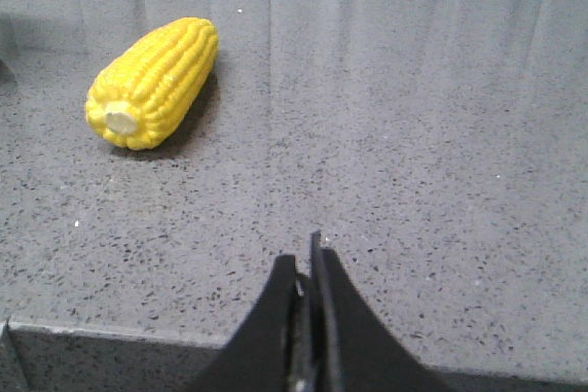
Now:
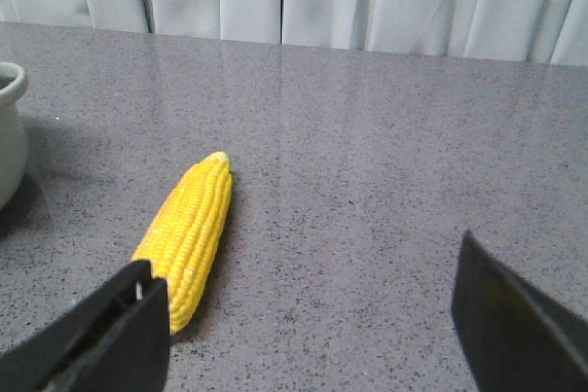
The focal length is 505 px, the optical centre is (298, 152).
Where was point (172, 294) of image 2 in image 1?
[149, 91]
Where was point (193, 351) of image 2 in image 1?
[175, 165]
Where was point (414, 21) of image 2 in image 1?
out of view
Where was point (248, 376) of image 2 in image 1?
[236, 182]
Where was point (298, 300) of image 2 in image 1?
[291, 133]
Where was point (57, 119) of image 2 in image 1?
[32, 14]
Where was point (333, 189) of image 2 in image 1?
[327, 63]
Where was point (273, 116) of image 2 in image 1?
[263, 17]
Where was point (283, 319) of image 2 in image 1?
[274, 145]
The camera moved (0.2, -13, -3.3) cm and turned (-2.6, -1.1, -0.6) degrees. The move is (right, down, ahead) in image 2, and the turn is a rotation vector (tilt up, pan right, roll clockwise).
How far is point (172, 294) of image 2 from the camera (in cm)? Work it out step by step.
In image 1: (149, 91)
Lens distortion: small
Corrected for the turn = (149, 91) rotated by (2.6, 1.1, 0.6) degrees = (159, 66)
Shift in y = 66 − 294 = -228 px
Pixels from centre = 66 − 152 = -86 px
Depth = (focal length × move down − pixels from centre × move ahead) ÷ shift = (505 × (-13) − (-86) × (-3.3)) ÷ (-228) = (-6565 − 283.8) ÷ (-228) = -6848.8 ÷ (-228) = 30.0 cm
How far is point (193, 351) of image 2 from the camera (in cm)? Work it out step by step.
In image 1: (175, 165)
Lens distortion: small
Corrected for the turn = (175, 165) rotated by (2.6, 1.1, 0.6) degrees = (185, 141)
Shift in y = 141 − 351 = -210 px
Pixels from centre = 141 − 152 = -11 px
Depth = (focal length × move down − pixels from centre × move ahead) ÷ shift = (505 × (-13) − (-11) × (-3.3)) ÷ (-210) = (-6565 − 36.3) ÷ (-210) = -6601.3 ÷ (-210) = 31.4 cm
